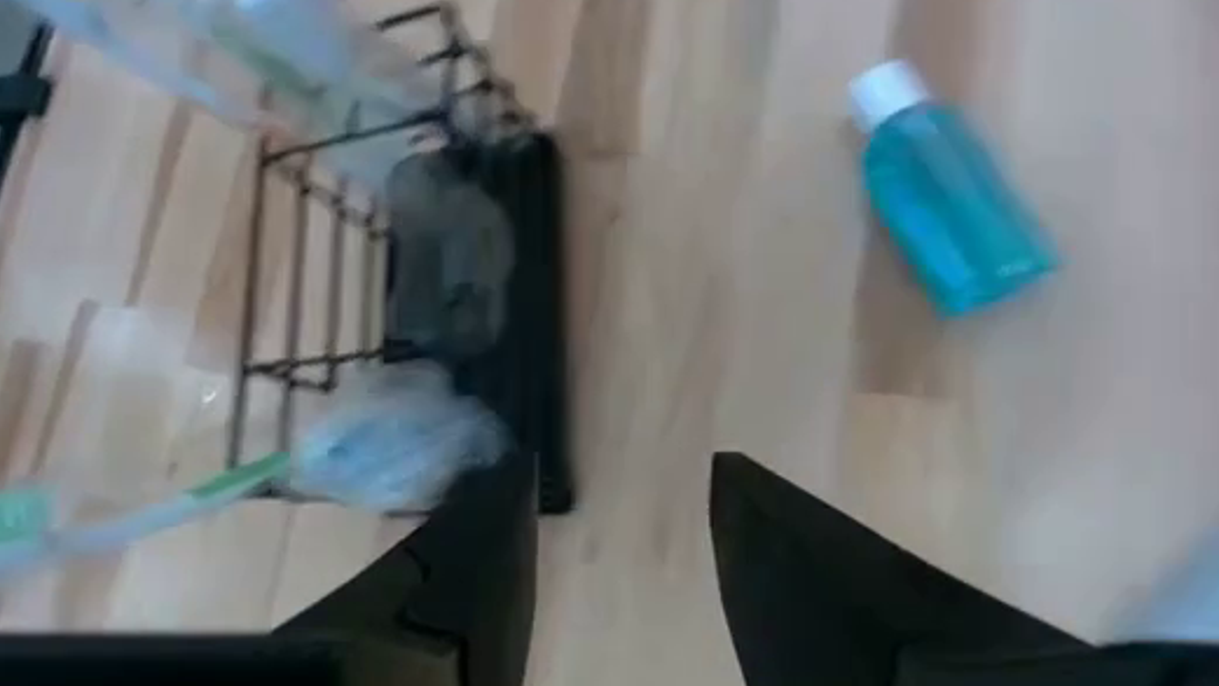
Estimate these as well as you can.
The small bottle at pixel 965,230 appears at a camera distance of 0.25 meters.
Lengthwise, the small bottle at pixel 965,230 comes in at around 0.09 meters.
